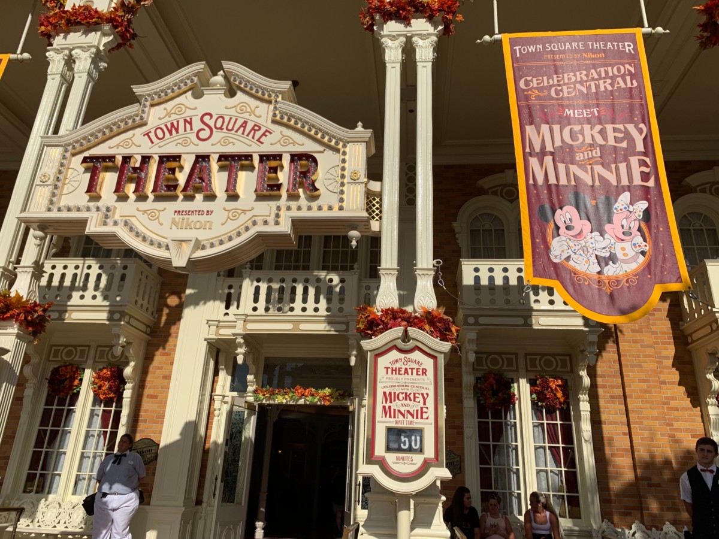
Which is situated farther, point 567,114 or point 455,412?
point 455,412

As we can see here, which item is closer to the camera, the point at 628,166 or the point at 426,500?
the point at 426,500

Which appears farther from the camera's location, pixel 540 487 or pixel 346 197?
pixel 540 487

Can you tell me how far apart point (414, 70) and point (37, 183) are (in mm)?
6001

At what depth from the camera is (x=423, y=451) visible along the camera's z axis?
476cm

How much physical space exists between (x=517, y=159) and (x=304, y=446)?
11997mm

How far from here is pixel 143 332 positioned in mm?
9695

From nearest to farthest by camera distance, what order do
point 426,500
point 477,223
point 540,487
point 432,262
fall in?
point 426,500, point 432,262, point 540,487, point 477,223

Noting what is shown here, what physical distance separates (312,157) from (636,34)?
4.23 meters

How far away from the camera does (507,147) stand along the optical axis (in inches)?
440

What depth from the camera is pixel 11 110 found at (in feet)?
36.4

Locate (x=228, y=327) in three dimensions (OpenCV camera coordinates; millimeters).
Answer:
(-2274, 1004, 9312)

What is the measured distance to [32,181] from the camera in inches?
267

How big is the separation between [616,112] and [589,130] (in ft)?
1.43

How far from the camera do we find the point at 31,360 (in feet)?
31.0

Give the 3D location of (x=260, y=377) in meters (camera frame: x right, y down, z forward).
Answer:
(-1.80, 1.95, 9.74)

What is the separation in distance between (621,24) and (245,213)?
7.24m

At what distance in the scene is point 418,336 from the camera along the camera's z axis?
16.6 ft

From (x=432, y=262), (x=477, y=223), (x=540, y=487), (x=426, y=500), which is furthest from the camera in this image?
(x=477, y=223)

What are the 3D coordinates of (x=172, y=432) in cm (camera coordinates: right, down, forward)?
(-313, 273, 899)

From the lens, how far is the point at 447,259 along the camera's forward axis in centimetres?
1039

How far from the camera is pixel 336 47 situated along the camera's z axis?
9398 millimetres

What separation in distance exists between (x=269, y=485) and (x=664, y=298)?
10.7 m
